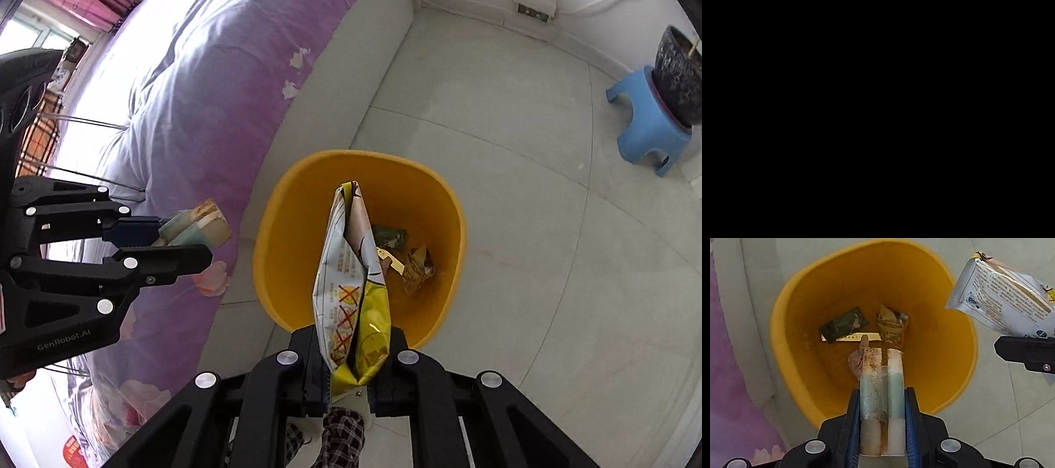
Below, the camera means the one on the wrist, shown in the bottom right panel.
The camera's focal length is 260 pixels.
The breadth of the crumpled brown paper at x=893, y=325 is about 52 mm.
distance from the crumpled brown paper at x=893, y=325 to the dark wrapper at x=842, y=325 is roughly 94 mm
